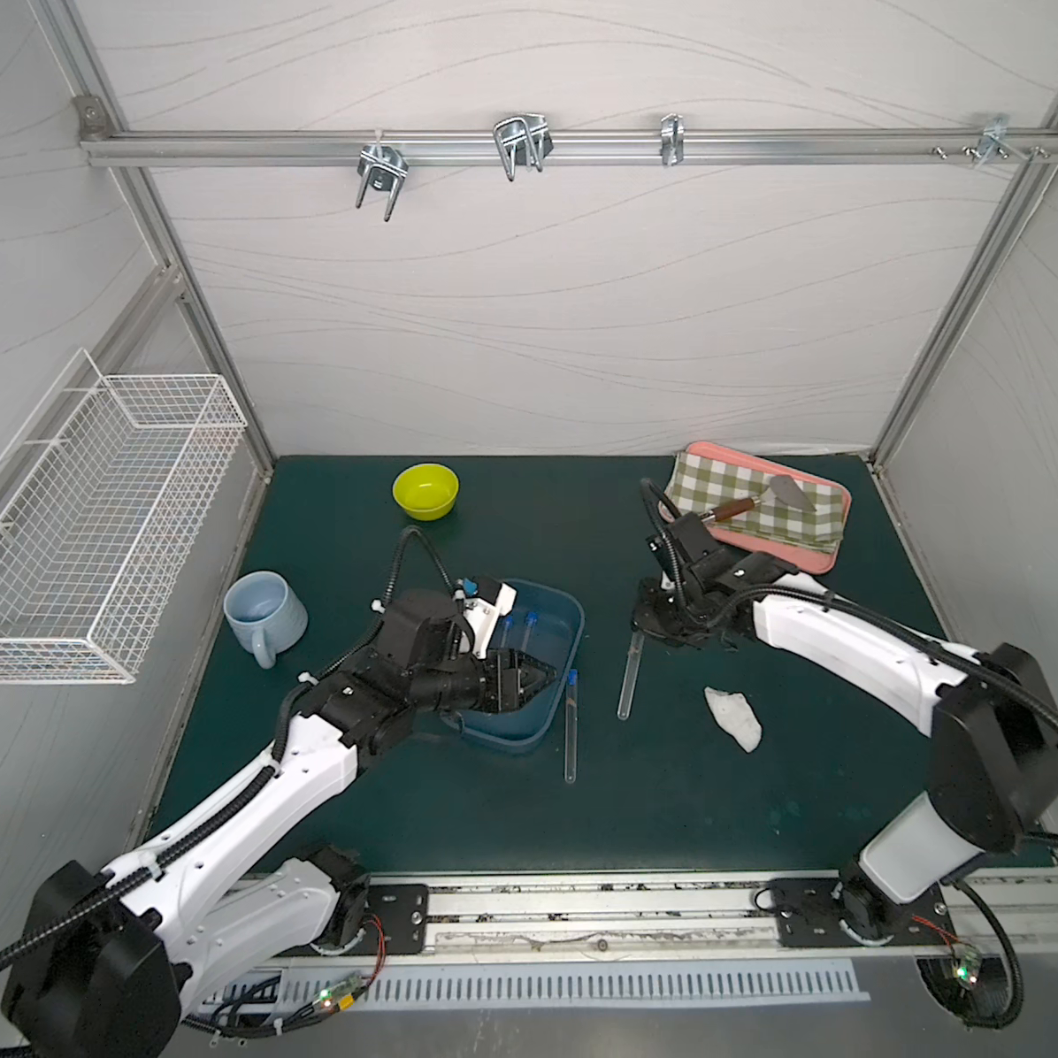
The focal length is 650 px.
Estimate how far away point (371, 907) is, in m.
0.754
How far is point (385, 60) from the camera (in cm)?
77.2
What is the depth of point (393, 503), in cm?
110.8
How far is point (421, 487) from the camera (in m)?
1.149
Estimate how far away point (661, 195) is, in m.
0.890
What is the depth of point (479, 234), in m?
0.937
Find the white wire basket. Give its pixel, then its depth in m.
(60, 566), 0.691 m
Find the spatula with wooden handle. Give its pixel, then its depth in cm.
(785, 487), 118.6 cm
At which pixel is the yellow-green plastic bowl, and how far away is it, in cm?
(425, 491), 115.1 cm
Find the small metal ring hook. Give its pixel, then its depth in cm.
(673, 142), 79.5 cm
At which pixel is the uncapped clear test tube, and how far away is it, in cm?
(572, 713), 90.9 cm
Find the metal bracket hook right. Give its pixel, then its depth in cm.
(993, 139), 78.1 cm
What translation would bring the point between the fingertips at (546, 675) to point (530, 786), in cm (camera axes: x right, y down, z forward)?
-2.2, 17.1, 9.4
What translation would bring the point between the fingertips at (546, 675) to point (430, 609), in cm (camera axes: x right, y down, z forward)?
-11.0, -9.8, -14.4
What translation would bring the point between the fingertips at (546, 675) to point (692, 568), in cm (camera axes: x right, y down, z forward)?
15.4, -13.3, -8.5
